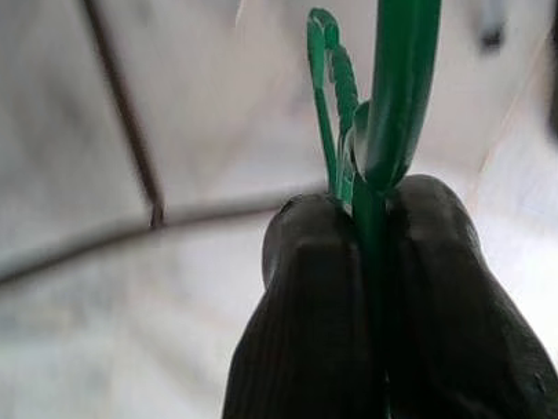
range to the point at column 317, row 244 - 0.07 metres
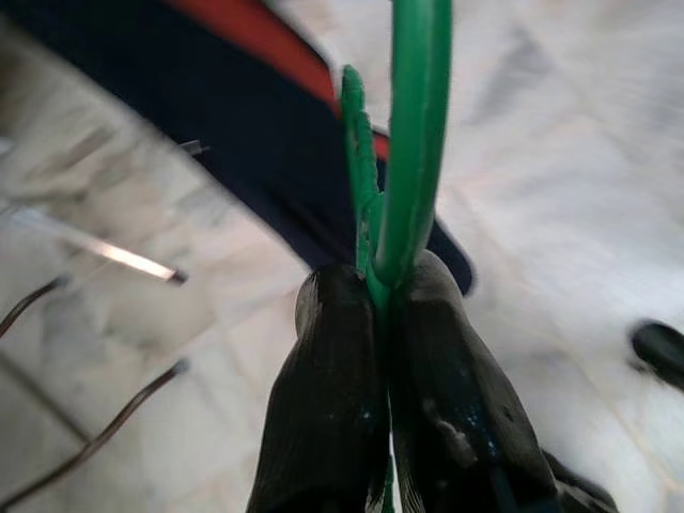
range to the point at column 570, row 308 - 0.77 metres
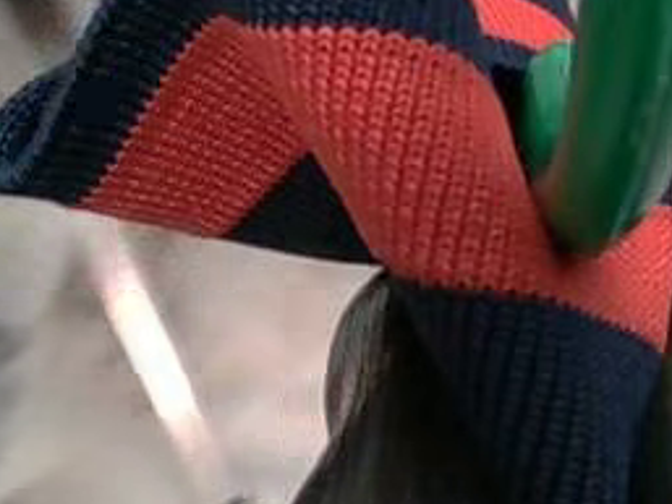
range to the point at column 338, row 137 - 0.06 metres
